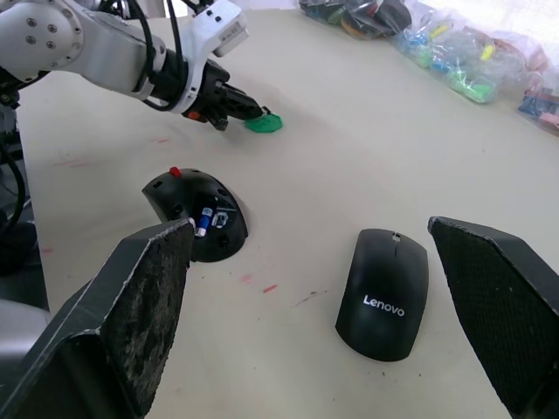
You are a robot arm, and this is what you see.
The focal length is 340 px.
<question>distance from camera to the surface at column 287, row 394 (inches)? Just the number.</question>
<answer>7.7</answer>
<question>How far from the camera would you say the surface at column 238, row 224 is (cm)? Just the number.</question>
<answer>27.3</answer>
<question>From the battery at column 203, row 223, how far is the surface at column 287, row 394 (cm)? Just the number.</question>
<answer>13.2</answer>
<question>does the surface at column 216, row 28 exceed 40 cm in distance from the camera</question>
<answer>no</answer>
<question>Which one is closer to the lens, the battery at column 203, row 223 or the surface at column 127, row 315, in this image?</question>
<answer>surface at column 127, row 315</answer>
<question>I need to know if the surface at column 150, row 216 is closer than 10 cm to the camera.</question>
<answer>no</answer>
